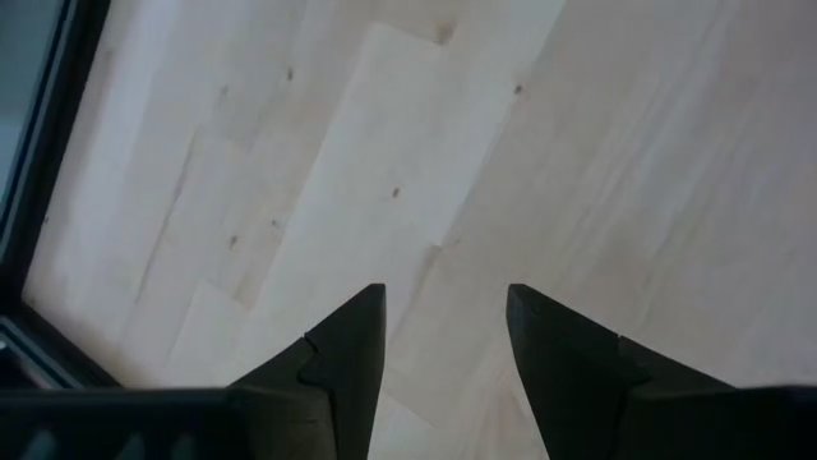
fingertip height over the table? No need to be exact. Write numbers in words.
Four inches
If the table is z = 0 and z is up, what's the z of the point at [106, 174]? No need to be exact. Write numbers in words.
Zero inches
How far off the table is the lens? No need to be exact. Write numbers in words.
Nine inches
